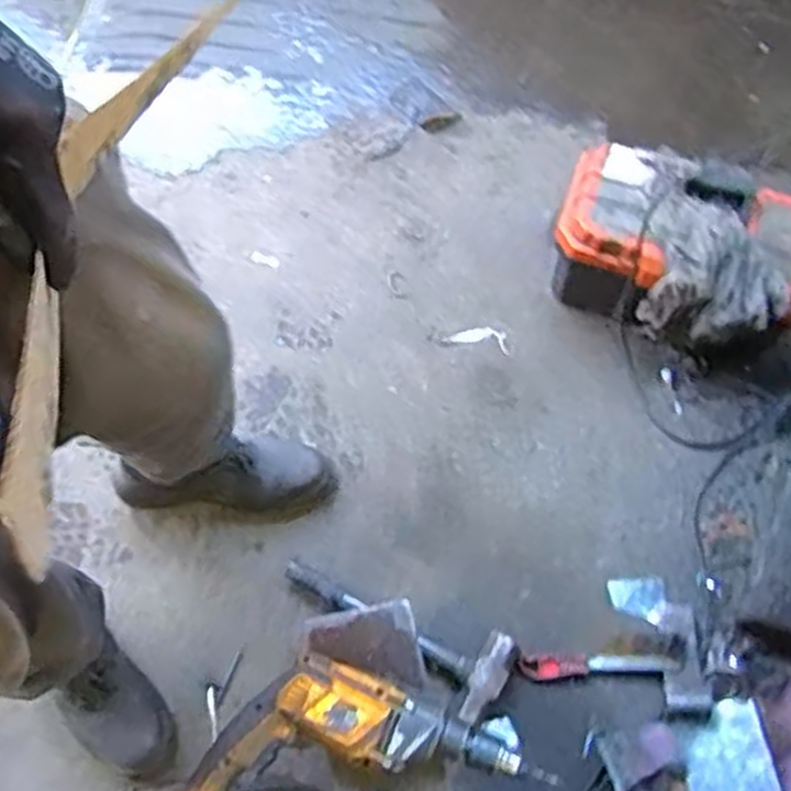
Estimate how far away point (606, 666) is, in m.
1.218
